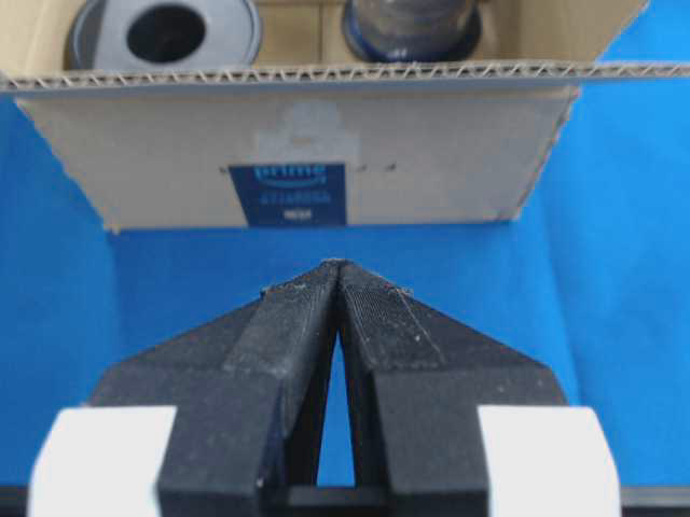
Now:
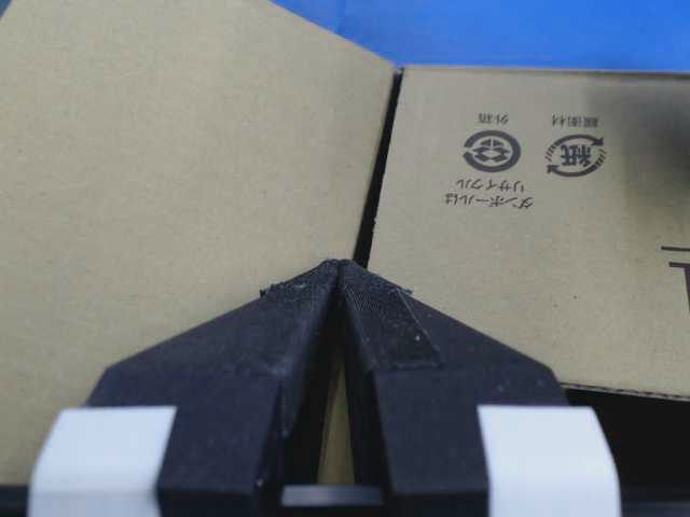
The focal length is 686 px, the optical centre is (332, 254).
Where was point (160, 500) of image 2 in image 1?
on the gripper
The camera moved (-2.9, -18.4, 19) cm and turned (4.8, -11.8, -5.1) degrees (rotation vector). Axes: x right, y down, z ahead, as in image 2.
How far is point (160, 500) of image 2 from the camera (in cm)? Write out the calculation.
In image 1: it moves with the camera, so can't triangulate
Estimated depth ≈ 6.1 cm
